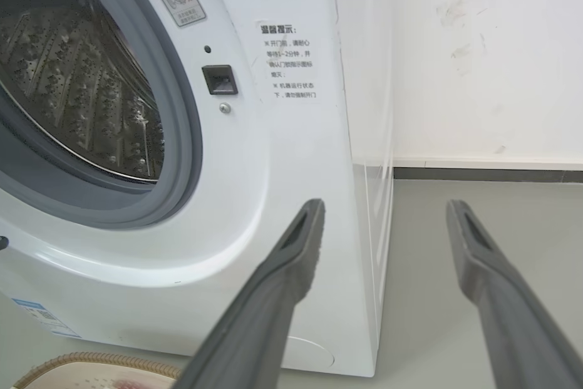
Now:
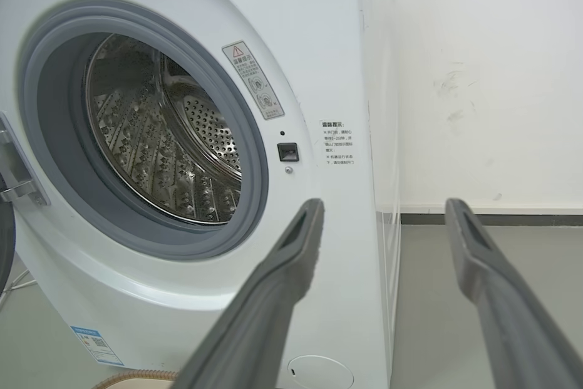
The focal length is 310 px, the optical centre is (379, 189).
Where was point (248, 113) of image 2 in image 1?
[153, 18]
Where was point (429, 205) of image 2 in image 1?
[426, 158]
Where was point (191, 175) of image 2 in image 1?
[143, 120]
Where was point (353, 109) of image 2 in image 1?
[311, 5]
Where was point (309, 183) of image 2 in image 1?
[255, 128]
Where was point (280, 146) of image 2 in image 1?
[207, 70]
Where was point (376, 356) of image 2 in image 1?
[359, 338]
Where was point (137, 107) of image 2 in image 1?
[66, 36]
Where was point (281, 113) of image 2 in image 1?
[201, 15]
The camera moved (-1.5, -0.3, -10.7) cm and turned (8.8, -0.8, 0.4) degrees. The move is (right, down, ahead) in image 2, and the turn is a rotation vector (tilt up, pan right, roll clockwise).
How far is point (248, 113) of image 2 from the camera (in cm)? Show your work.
In image 1: (153, 18)
Lens distortion: too large to triangulate
Estimated depth ≈ 34.8 cm
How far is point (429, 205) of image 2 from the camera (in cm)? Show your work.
In image 1: (426, 158)
Lens distortion: small
Corrected for the turn = (426, 158) rotated by (-8.8, 0.8, -0.4) degrees = (430, 205)
Shift in x = 430 - 429 = 1 px, too small to triangulate
Estimated depth ≈ 105.2 cm
